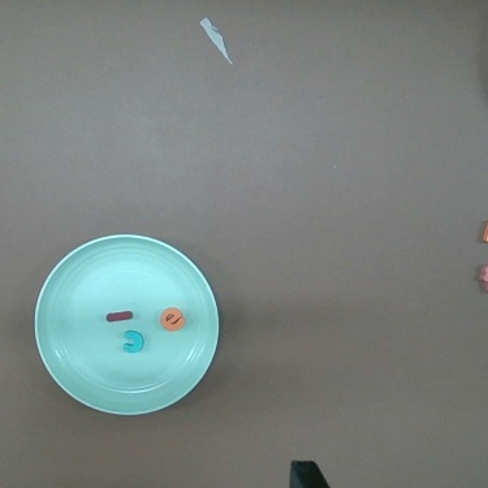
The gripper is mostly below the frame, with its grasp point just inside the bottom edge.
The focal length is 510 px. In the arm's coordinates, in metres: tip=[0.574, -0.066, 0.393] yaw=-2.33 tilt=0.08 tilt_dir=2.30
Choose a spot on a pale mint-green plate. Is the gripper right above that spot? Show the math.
Pale mint-green plate: pixel (137, 275)
Going straight down, the gripper lands at: (167, 279)
Error right in the image ≈ -0.033 m
Error up in the image ≈ 0.006 m
Image right, in the arm's axes = (cos(yaw), sin(yaw)) = (cos(-2.33), sin(-2.33)) = (-0.688, -0.725)
Image up, in the arm's axes = (-sin(yaw), cos(yaw)) = (0.725, -0.688)
Move = error right * image right + error up * image up = -0.033 * (-0.688, -0.725) + 0.006 * (0.725, -0.688) = (0.027, 0.020) m
New position = tip + move = (0.574, -0.066) + (0.027, 0.020) = (0.601, -0.046) m
Distance to move = sqrt(0.027^2 + 0.020^2) = 0.034 m
Lined up (within 0.02 m)? 0.034 >= 0.02, so no
